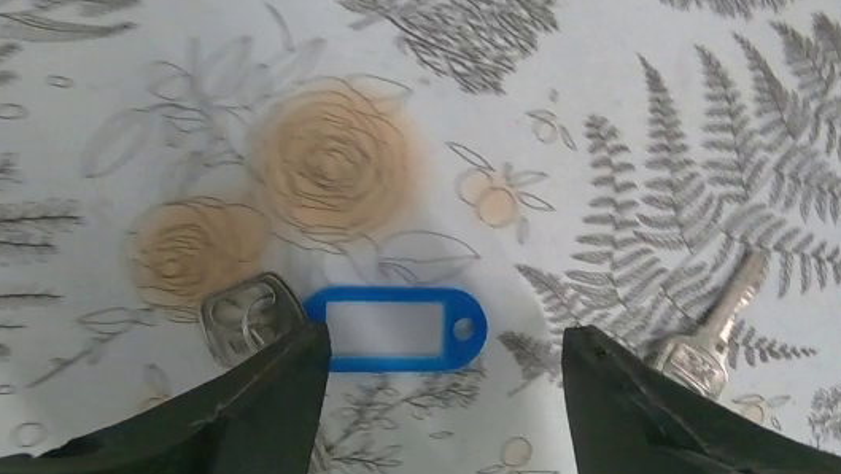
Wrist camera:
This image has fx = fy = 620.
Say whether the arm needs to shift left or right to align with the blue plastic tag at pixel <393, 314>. Left.
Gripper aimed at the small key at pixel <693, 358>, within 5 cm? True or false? False.
